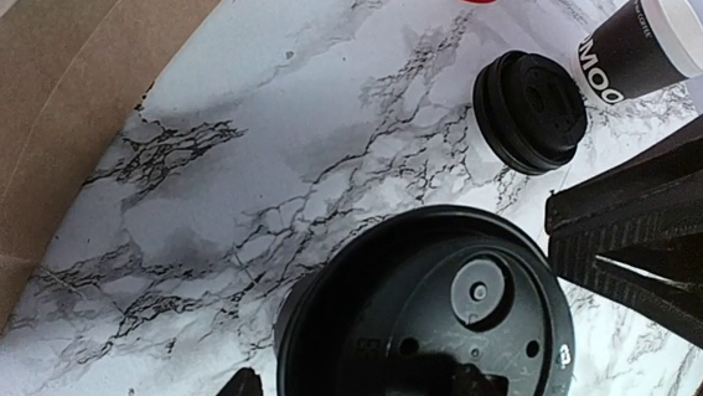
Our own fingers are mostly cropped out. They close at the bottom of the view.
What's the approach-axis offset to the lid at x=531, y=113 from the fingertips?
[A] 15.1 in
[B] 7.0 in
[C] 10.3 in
[B] 7.0 in
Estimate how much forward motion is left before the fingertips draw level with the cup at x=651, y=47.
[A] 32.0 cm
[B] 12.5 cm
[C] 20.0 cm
[C] 20.0 cm
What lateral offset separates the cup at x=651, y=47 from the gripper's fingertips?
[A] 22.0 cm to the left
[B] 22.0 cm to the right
[B] 22.0 cm to the right
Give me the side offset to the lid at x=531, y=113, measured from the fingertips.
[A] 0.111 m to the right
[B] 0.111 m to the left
[A] 0.111 m to the right
